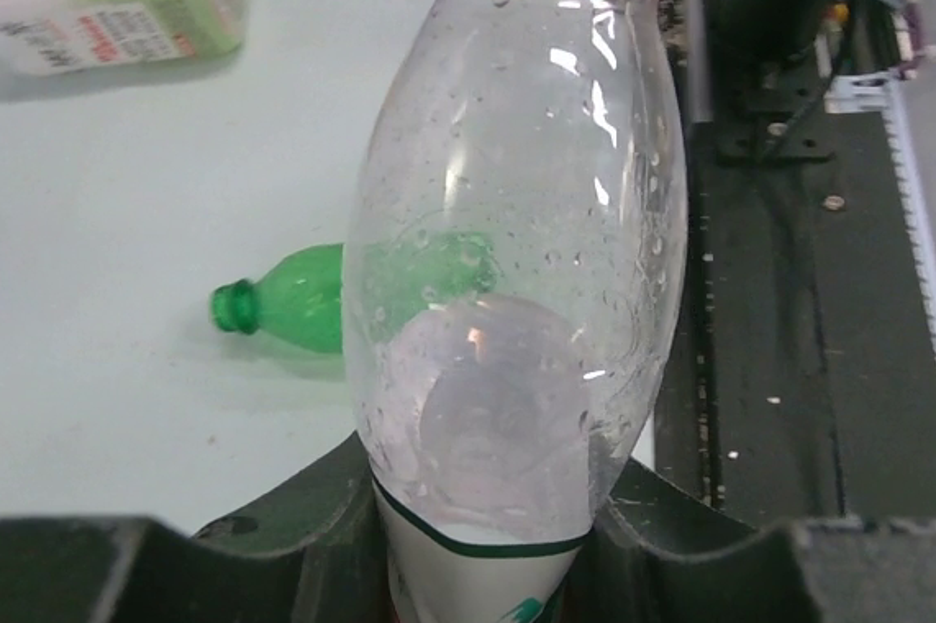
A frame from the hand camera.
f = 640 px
If a laser pointer's dot moved from the wider bottle seen at 528,127 to the green cap seen at 233,302 on a screen displaying this picture, would it travel right or left?
Answer: left
To touch the wider bottle seen at 528,127 and then the small green bottle seen at 292,305, should the gripper travel to the right or left?
Answer: left
For an observer way out past the wider bottle seen at 528,127 and the small green bottle seen at 292,305, facing the camera, which would be the background object, the small green bottle seen at 292,305 or the wider bottle seen at 528,127?
Answer: the wider bottle
If an ultrasonic sensor beside the lens pinged both, which echo would return last: the small green bottle seen at 292,305 or the wider bottle seen at 528,127?
Answer: the small green bottle
After spinning the image half a turn, is the small green bottle seen at 292,305 on the right-hand side?
Answer: yes
